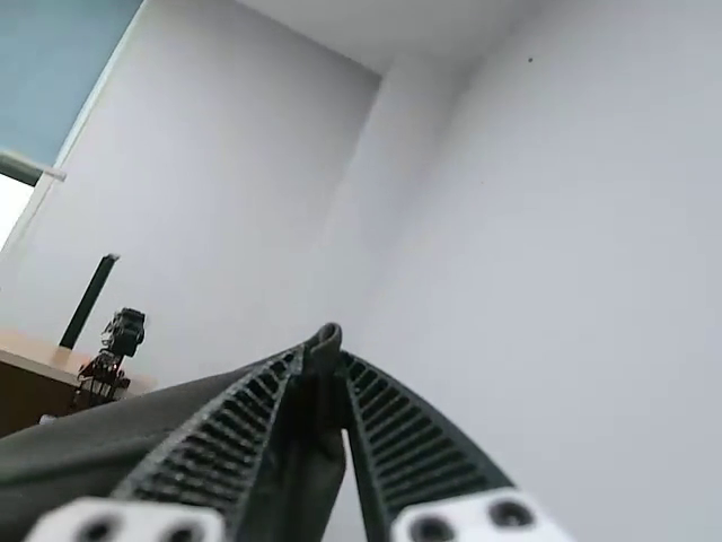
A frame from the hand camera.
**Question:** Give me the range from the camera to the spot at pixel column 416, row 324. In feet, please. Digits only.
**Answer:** 4.2

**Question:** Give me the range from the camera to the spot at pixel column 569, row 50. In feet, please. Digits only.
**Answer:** 3.7

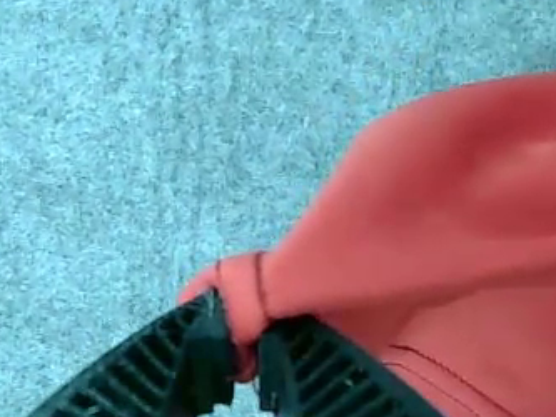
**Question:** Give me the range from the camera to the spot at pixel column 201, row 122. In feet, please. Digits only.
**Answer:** 0.9

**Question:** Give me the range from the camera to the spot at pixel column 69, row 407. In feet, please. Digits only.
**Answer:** 0.3

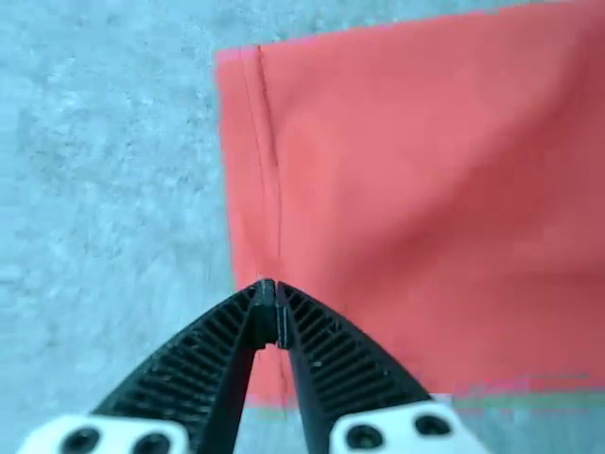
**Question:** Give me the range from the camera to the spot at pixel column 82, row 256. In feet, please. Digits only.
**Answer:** 0.6

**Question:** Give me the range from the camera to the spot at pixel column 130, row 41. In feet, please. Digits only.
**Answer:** 0.6

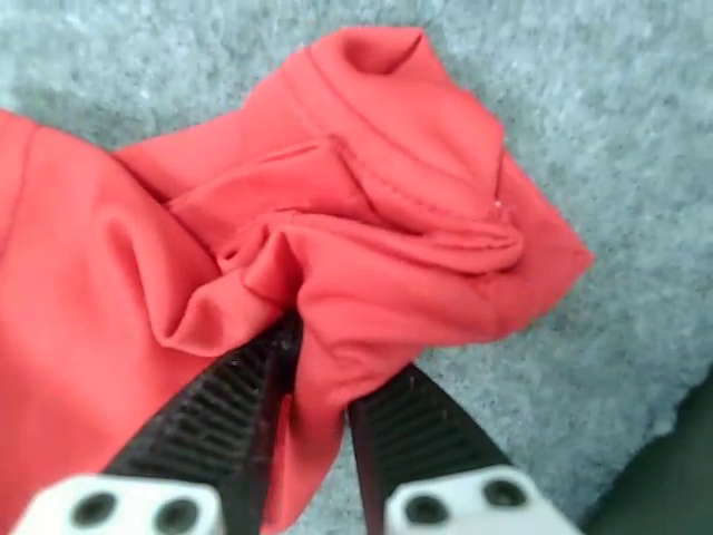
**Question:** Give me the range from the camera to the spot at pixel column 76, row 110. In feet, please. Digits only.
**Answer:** 0.4

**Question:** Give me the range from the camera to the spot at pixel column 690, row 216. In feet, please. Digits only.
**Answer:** 0.4

